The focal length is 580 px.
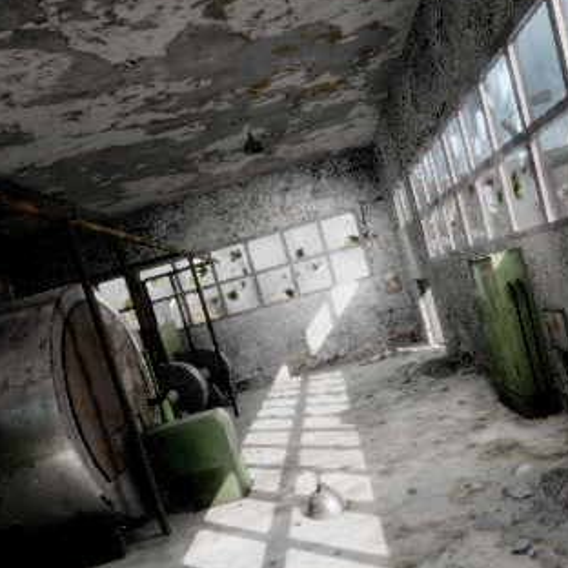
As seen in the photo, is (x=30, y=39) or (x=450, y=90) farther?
(x=450, y=90)

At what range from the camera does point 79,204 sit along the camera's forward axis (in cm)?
1774

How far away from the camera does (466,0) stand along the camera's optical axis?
8.15 m

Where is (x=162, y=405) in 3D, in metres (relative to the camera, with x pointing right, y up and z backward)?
(-2.26, -2.34, -11.02)

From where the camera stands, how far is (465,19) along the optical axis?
8.38 meters

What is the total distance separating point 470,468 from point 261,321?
1392 centimetres

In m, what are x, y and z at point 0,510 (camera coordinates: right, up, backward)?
(-3.57, -2.91, -7.41)

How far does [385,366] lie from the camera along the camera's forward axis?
1678cm

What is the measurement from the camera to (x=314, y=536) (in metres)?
6.35

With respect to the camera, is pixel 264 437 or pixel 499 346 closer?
pixel 499 346

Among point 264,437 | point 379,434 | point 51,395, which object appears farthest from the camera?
point 264,437

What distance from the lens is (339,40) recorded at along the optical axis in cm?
1113

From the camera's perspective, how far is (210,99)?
12287 mm

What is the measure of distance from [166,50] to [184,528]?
7265 millimetres

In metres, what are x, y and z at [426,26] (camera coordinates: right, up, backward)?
(2.46, 4.29, -10.29)

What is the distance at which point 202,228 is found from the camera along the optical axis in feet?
67.8

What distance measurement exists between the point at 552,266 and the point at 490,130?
239cm

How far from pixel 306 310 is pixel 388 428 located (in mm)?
10621

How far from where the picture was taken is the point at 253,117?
1412 cm

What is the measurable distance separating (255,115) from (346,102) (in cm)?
243

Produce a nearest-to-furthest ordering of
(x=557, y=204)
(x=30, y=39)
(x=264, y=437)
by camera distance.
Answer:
(x=30, y=39) < (x=264, y=437) < (x=557, y=204)

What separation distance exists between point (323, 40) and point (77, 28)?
4.33m

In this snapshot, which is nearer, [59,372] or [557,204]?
[59,372]
